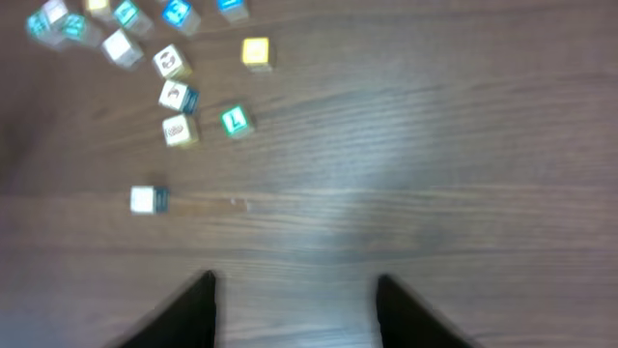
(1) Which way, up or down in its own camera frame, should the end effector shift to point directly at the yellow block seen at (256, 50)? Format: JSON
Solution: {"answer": "up"}
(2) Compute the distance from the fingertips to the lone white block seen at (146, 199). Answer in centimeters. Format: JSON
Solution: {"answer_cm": 35.8}
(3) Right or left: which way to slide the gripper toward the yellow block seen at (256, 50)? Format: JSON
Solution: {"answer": "left"}
